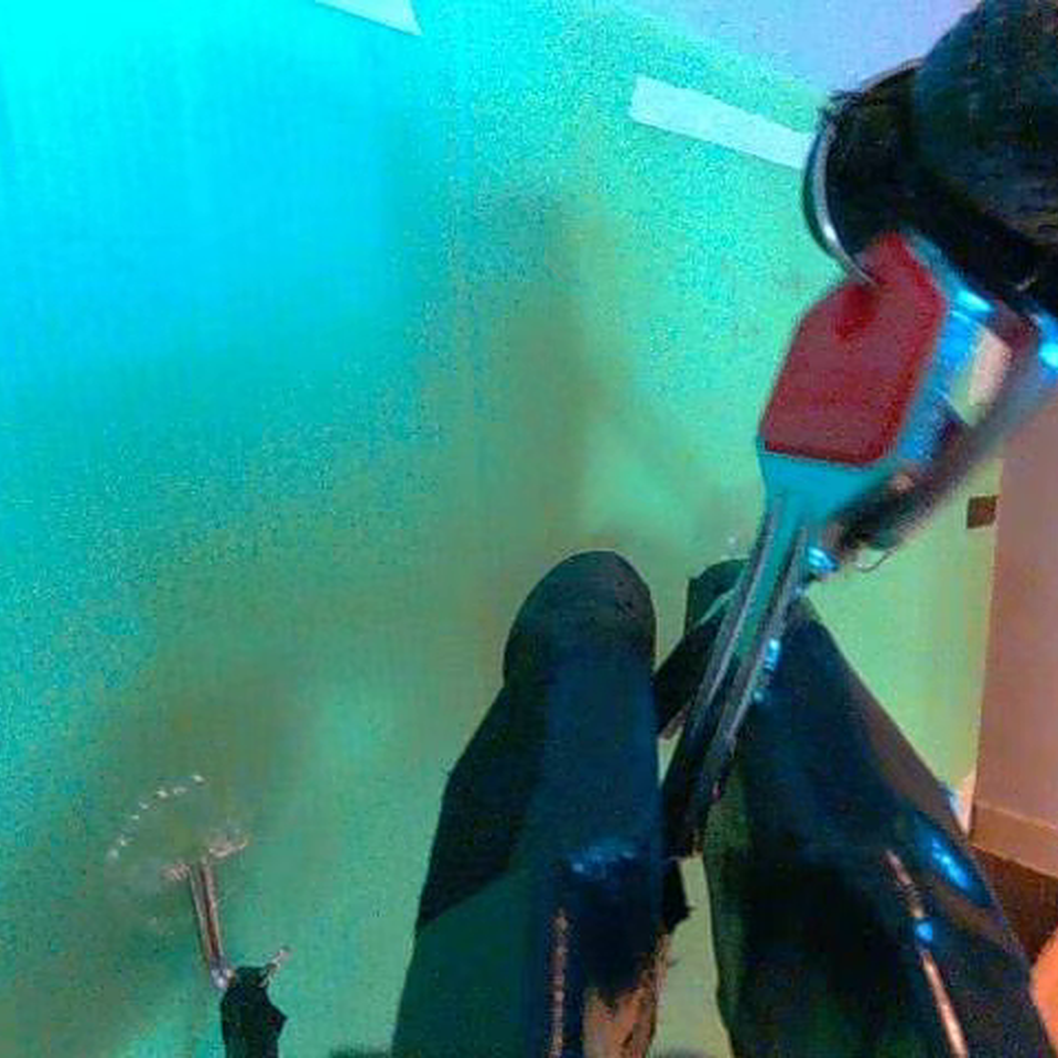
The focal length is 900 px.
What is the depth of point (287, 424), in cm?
15.9
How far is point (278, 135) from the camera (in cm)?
15.1
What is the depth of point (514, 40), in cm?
19.0
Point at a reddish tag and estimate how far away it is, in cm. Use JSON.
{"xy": [867, 342], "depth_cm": 7.6}
